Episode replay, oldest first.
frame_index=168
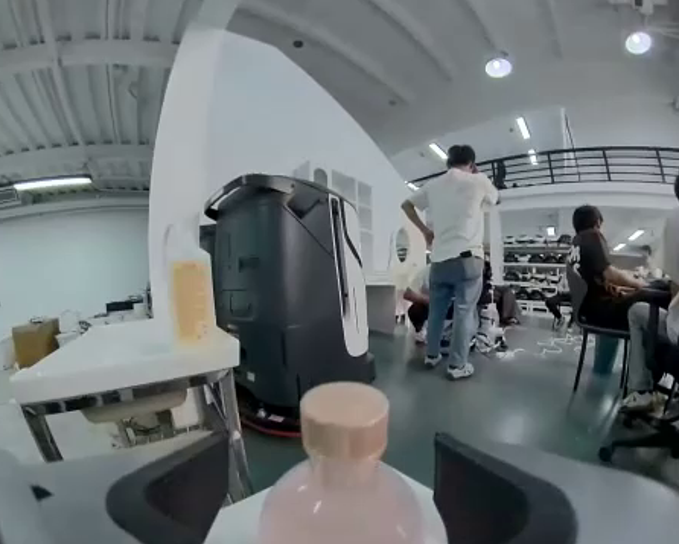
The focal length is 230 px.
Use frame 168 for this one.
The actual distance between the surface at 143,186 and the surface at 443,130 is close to 6.92 m.
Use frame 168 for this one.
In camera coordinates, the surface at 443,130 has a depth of 5.70 m.
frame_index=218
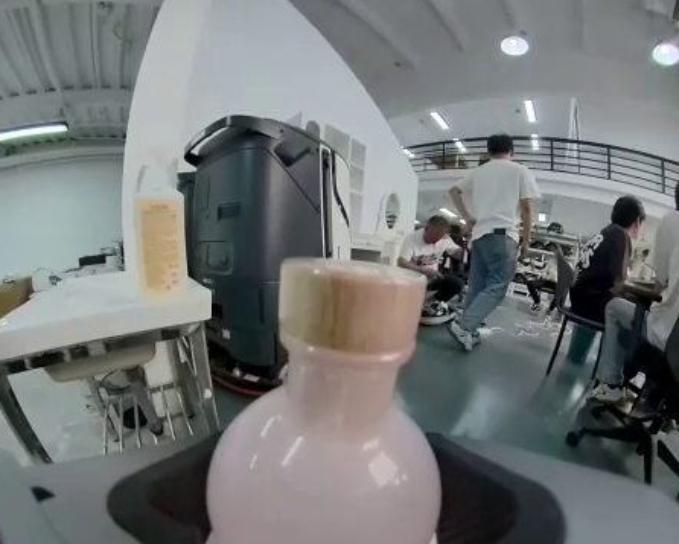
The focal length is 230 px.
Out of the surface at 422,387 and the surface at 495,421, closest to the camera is the surface at 495,421.
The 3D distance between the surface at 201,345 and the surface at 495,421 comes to 1.10 m.
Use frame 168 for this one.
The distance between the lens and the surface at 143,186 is 3.17 m.
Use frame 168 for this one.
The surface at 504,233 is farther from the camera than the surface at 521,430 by 4.32 m.
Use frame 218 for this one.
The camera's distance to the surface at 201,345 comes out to 0.41 m.
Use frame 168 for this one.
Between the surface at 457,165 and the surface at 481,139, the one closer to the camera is the surface at 457,165.
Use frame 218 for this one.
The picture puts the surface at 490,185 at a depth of 1.40 m.
